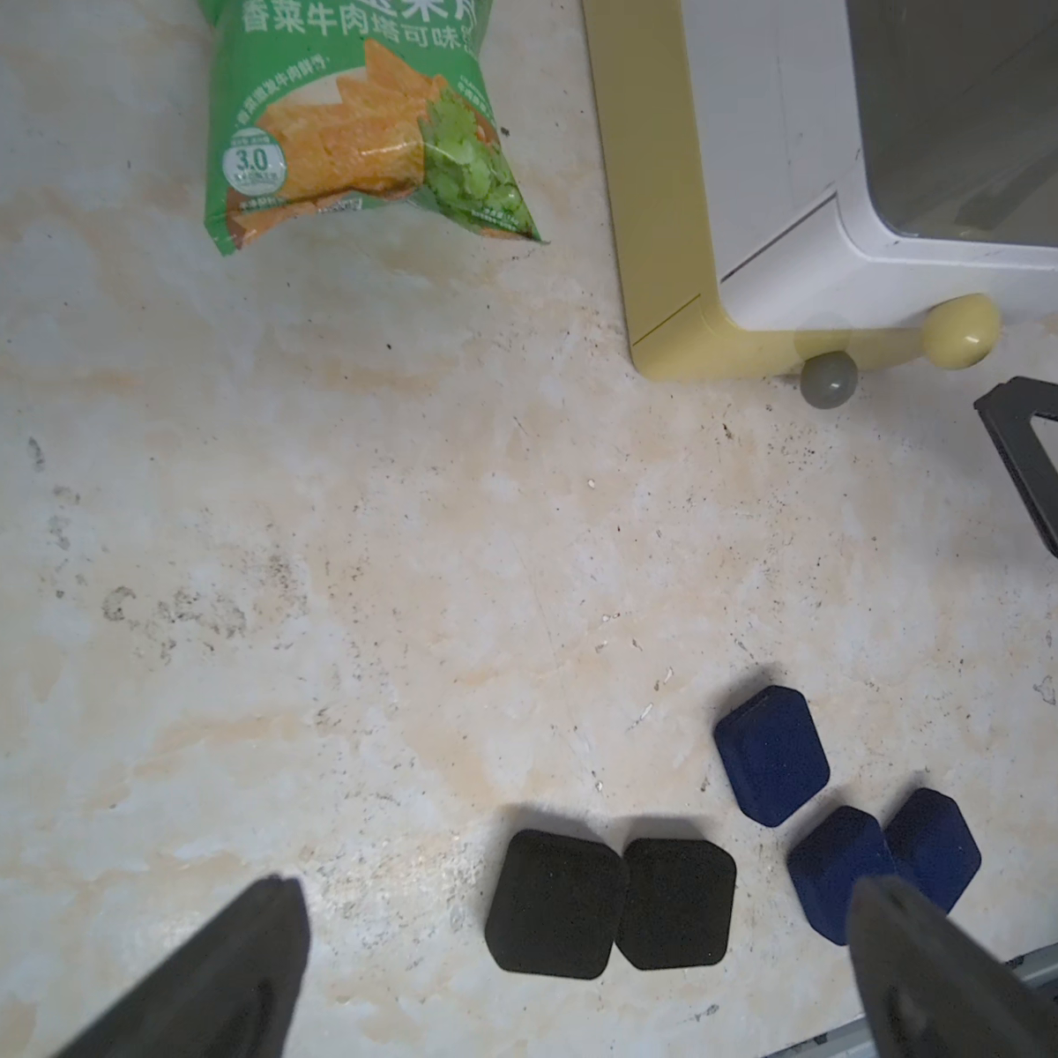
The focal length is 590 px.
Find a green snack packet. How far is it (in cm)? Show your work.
Location: (348, 90)
Edge pixels: (210, 127), (491, 114)
Apparent size = √((491 − 210)² + (127 − 114)²) = 281 px
True size ≈ 9.8 cm
Distance = focal length × true size ÷ apparent size = 590 × 9.8 ÷ 281 = 20.6 cm
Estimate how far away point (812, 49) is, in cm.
18.0
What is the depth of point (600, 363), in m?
0.301
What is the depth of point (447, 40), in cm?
21.7
